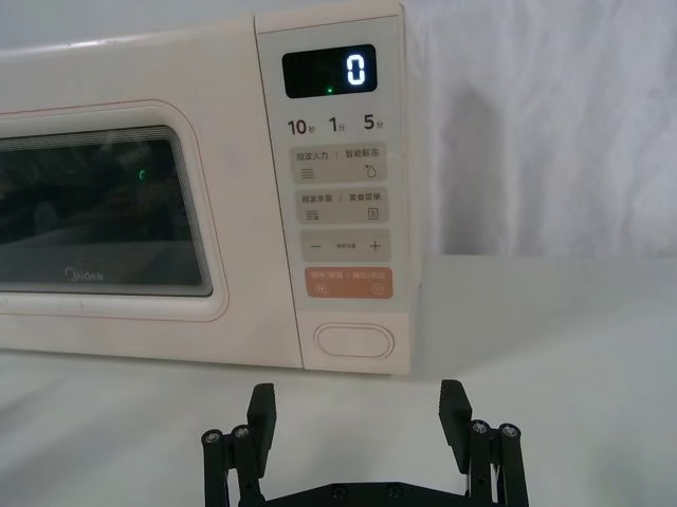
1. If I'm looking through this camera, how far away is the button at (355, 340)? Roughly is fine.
It's 12 inches away.
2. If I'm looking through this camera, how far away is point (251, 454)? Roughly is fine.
It's 6 inches away.
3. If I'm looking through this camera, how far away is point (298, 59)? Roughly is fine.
It's 9 inches away.
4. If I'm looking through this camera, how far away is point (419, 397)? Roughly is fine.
It's 12 inches away.
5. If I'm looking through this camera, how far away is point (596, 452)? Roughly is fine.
It's 10 inches away.
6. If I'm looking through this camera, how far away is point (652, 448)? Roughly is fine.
It's 10 inches away.
